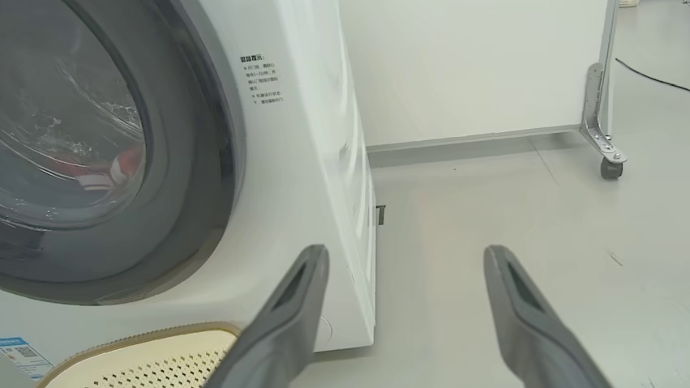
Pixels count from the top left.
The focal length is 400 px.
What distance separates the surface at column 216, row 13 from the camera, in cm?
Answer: Depth: 36.3 centimetres.
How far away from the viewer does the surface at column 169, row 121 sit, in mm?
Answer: About 383 millimetres.
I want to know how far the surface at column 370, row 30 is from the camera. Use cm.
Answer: The depth is 90.6 centimetres.
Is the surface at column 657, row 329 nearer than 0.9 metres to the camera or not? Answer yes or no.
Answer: Yes.
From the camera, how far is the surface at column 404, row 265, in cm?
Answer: That's 77.9 centimetres.
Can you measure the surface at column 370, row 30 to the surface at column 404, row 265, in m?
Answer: Somewhere around 0.504 metres.
